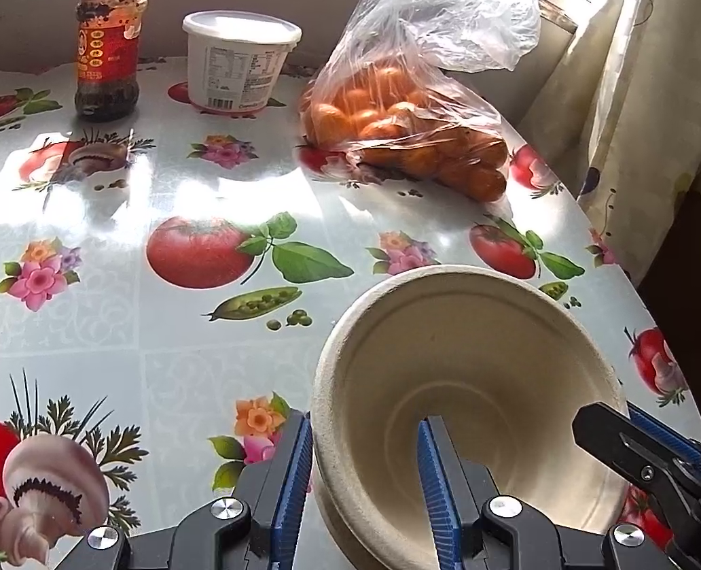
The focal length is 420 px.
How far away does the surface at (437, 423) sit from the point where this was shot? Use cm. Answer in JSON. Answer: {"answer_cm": 11.2}
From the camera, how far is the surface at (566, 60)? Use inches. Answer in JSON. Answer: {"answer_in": 22.3}
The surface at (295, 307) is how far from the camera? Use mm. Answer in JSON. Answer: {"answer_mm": 241}
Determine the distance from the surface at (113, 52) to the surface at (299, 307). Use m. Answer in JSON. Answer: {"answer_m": 0.284}
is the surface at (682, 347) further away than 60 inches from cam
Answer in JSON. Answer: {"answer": false}
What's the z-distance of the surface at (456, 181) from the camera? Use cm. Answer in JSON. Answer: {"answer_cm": 38.6}
